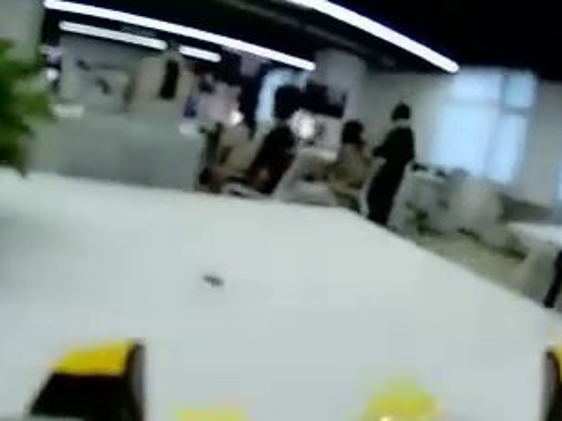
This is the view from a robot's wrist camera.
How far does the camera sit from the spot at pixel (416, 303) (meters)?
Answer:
0.681 metres
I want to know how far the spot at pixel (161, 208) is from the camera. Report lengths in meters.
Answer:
0.935 metres
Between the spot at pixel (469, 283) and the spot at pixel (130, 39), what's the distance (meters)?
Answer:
5.433 metres
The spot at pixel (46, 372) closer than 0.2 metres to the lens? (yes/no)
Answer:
no
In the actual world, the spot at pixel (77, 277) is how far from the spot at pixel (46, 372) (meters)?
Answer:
0.214 metres
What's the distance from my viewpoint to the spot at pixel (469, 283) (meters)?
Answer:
0.834 metres
